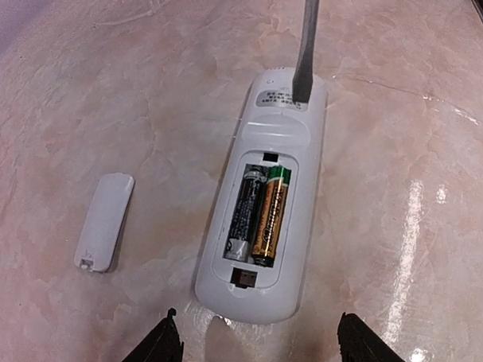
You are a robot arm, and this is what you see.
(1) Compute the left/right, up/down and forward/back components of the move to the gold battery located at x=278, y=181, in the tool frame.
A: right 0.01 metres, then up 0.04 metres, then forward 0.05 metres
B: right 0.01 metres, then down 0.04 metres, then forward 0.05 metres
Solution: A
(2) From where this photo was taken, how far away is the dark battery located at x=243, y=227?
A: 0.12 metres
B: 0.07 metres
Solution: A
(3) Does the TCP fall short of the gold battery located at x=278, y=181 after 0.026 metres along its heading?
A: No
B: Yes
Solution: B
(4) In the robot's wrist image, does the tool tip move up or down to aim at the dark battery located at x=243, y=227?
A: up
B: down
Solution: A
